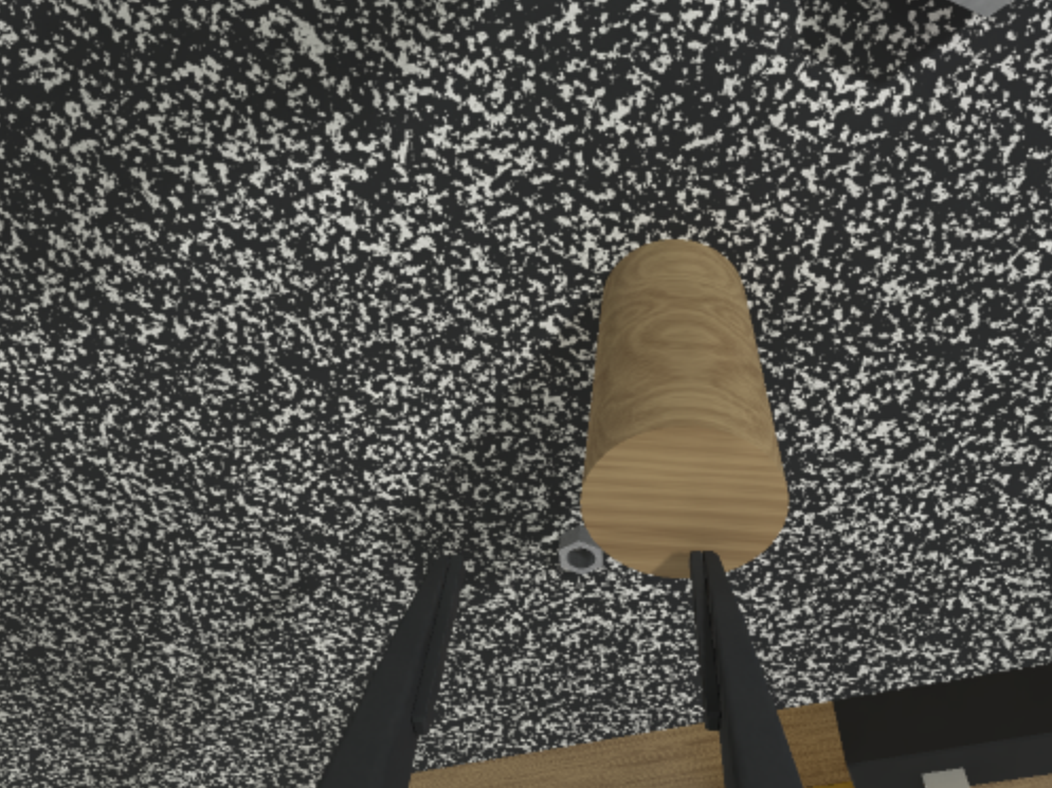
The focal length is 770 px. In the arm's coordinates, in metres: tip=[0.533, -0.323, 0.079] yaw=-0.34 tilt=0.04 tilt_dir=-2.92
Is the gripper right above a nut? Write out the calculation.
Nut: at (578, 558)
Spot straight below the gripper: (600, 334)
Offset right in the image ≈ -0.009 m
Offset up in the image ≈ -0.080 m
Image right, in the arm's axes = (cos(yaw), sin(yaw)) = (cos(-0.34), sin(-0.34)) = (0.943, -0.333)
Image up, in the arm's axes = (-sin(yaw), cos(yaw)) = (0.333, 0.943)
Move = offset right × image right + offset up × image up = -0.009 × (0.943, -0.333) + (-0.080) × (0.333, 0.943) = (-0.035, -0.072) m
Goal = tip + move = (0.533, -0.323) + (-0.035, -0.072) = (0.498, -0.395) m
Length of the move = √((-0.035)² + (-0.072)²) = 0.080 m
Lined up (within 0.02 m)? 0.080 ≥ 0.02, so no
